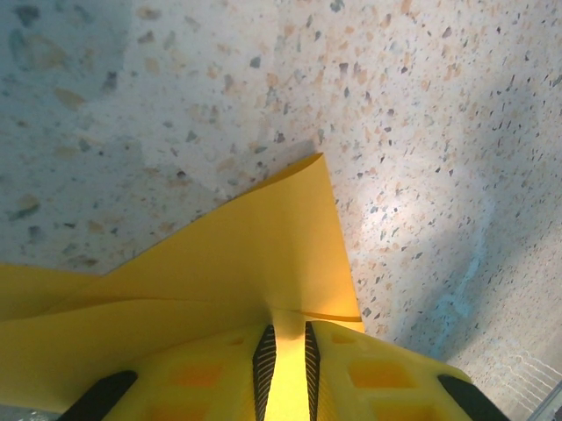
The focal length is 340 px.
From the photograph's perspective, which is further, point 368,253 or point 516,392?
point 516,392

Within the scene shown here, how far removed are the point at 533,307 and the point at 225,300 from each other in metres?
0.267

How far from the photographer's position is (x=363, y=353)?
0.070 meters

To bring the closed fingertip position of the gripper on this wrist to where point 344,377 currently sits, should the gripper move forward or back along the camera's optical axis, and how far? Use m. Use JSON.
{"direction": "back", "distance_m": 0.031}

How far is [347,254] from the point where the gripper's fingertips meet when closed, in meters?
0.029

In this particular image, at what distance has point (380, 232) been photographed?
10.5 centimetres

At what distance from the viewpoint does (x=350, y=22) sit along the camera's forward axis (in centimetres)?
7.1

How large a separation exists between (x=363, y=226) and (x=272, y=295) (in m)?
0.034

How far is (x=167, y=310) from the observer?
0.070m

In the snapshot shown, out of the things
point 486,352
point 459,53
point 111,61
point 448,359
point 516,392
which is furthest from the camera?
point 516,392

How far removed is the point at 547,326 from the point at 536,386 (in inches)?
5.64

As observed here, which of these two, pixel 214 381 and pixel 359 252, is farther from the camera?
pixel 359 252

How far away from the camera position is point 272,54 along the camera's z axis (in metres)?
0.064

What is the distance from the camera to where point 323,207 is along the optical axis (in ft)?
0.278

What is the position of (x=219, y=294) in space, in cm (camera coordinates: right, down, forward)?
(-1.4, 1.9, 7.6)

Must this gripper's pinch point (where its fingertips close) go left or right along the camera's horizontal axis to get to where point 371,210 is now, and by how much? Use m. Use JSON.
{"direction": "right", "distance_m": 0.025}

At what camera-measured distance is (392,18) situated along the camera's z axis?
0.252 feet

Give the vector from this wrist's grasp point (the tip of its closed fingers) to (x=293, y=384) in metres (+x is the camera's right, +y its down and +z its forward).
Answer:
(0.003, 0.021, 0.013)

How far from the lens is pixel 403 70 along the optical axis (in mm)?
85

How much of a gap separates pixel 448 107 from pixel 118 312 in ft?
0.334

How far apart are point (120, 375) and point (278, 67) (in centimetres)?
6.5

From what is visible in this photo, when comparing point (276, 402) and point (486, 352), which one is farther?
point (486, 352)

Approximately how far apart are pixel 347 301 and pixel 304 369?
2.5cm

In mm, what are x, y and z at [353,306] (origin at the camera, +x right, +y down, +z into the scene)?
(23, 31, 109)

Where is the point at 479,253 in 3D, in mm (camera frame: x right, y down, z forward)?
(90, 20, 154)

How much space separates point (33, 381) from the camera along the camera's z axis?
0.060 m

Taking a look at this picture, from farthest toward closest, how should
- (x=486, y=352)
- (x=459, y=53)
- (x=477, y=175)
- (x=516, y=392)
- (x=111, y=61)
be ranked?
(x=516, y=392) > (x=486, y=352) > (x=477, y=175) > (x=459, y=53) > (x=111, y=61)
